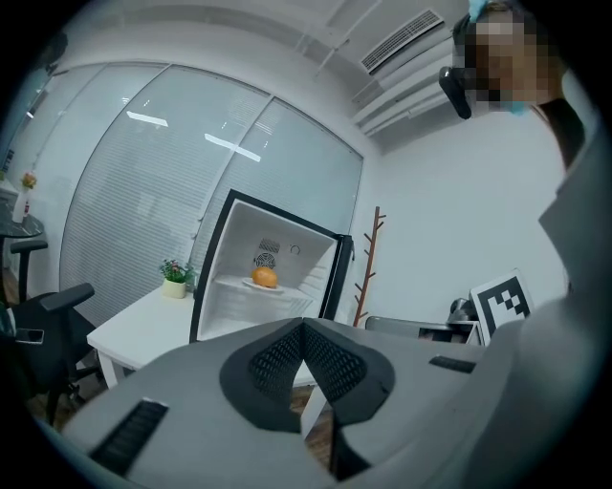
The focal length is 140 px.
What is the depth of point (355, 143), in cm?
128.5
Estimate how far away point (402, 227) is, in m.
1.068
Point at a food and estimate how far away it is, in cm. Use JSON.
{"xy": [262, 275], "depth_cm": 46.1}
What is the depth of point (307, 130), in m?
1.041
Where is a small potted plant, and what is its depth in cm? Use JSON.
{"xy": [175, 274], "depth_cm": 55.2}
